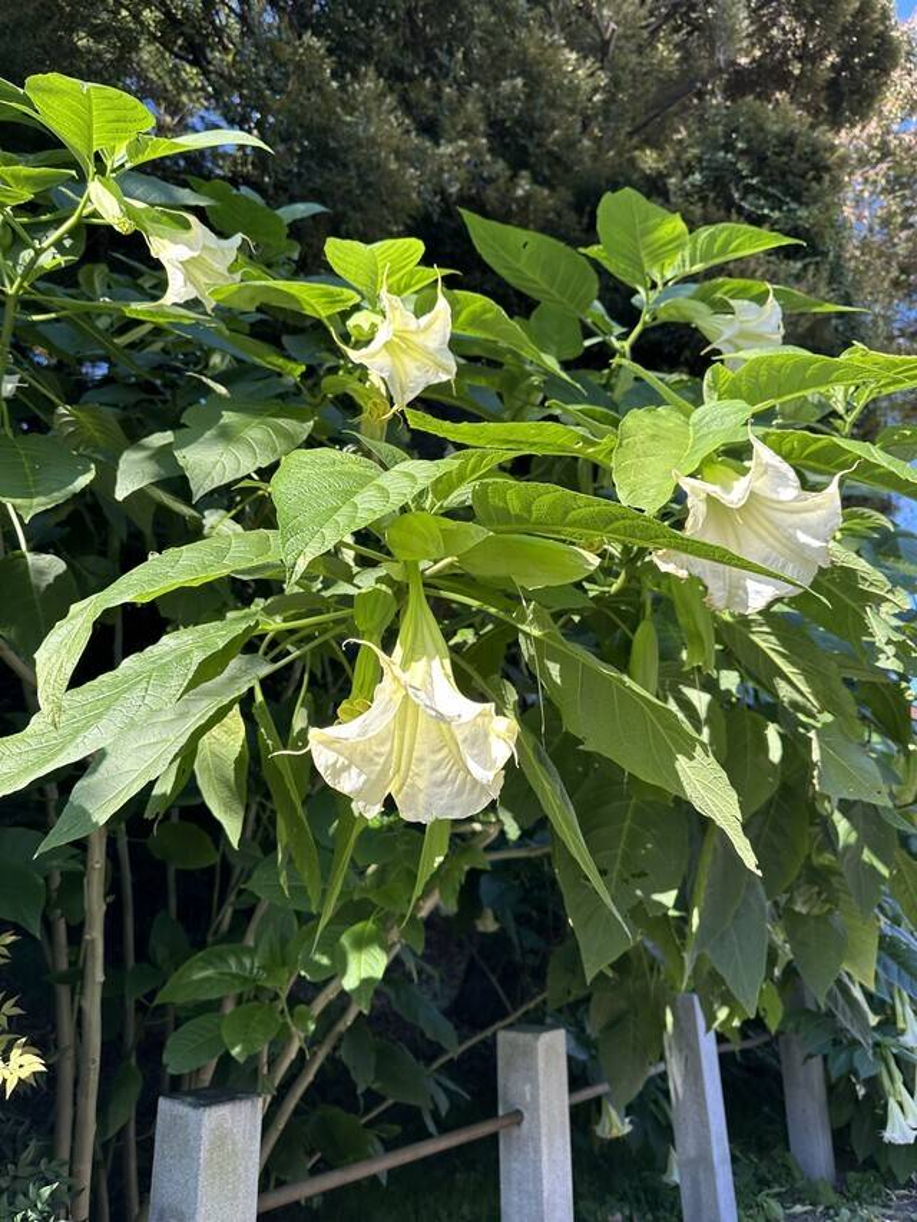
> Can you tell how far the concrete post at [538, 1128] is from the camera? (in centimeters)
281.2 centimeters.
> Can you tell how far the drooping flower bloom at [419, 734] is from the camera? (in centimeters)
163.8 centimeters.
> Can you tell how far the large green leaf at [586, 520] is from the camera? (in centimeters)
164.9 centimeters.
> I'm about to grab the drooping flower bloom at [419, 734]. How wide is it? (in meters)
0.197 meters.
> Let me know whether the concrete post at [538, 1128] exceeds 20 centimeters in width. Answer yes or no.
No.
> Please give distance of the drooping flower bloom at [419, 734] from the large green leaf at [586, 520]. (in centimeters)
26.0 centimeters.
